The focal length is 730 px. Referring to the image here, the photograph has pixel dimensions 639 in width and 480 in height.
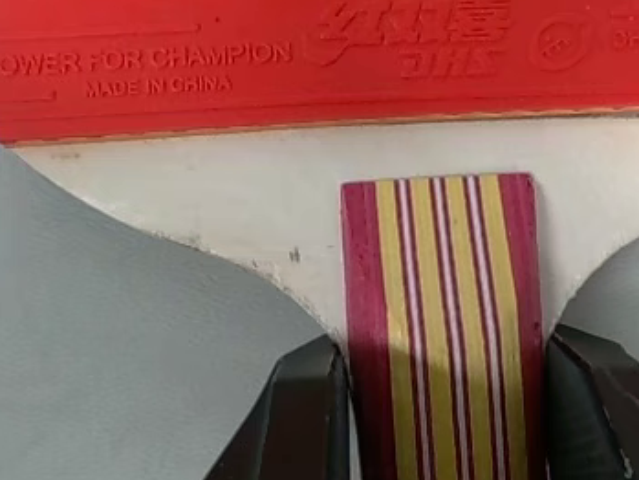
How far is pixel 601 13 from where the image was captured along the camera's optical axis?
3.69 inches

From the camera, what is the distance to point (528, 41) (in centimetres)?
9.4

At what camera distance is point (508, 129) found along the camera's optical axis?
97 millimetres

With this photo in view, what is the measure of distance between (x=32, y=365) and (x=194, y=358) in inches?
1.03

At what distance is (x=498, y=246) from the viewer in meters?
0.09

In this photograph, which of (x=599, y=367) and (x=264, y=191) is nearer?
(x=599, y=367)

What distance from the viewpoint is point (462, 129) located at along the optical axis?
0.318ft

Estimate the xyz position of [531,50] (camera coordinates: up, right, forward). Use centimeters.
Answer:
(2.5, 2.8, 9.5)

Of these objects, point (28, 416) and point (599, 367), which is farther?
point (28, 416)

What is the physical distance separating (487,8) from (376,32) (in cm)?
1.5

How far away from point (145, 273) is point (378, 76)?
0.160 feet

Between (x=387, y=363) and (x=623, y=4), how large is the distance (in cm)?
5.6

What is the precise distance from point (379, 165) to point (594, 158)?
0.097 feet

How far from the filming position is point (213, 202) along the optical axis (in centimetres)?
9.9

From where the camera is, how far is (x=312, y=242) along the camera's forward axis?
0.10 metres

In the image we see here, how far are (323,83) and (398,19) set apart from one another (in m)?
0.01

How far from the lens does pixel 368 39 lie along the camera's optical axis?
0.10 meters

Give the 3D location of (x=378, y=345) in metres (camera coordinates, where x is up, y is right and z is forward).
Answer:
(-0.013, 0.007, 0.087)

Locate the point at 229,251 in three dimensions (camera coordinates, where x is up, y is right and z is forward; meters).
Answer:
(-0.002, -0.012, 0.098)

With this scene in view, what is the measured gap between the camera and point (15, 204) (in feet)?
0.39
